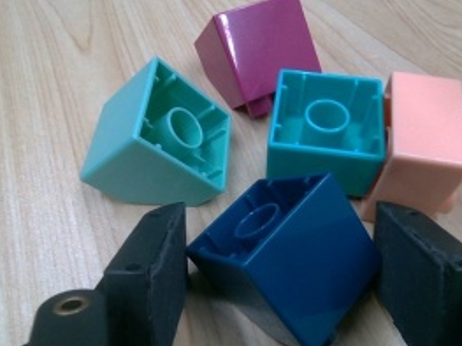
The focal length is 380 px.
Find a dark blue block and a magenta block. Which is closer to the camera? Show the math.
Dark blue block: pixel (290, 257), depth ≈ 7.2 cm
Magenta block: pixel (255, 46), depth ≈ 12.4 cm
Depths: 7.2 < 12.4
Answer: dark blue block
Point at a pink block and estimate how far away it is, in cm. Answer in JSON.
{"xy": [425, 139], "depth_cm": 9.4}
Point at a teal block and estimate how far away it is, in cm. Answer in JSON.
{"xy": [325, 132], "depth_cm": 10.5}
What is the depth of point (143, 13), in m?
0.173
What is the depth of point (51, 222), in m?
0.116
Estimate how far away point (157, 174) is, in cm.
10.5
